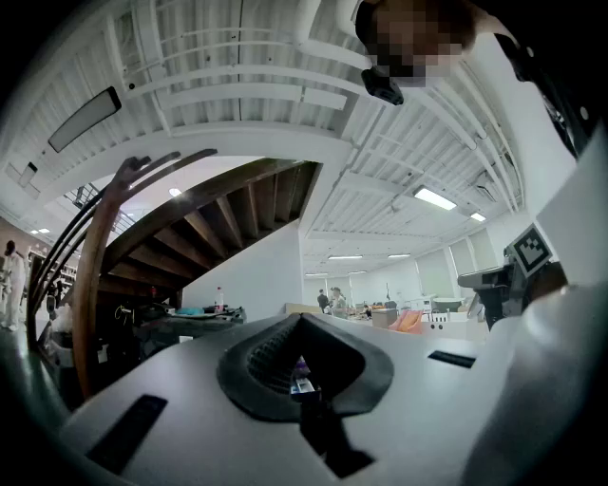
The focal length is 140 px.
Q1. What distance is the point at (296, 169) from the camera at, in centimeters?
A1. 132.0 centimeters

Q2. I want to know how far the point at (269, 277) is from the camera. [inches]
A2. 80.2 inches

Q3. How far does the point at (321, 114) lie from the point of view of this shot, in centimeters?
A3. 98.5 centimeters

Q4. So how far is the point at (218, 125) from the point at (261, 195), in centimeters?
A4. 75.6 centimeters

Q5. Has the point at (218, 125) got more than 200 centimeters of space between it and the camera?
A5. no

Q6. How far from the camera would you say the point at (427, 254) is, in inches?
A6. 182.0 inches

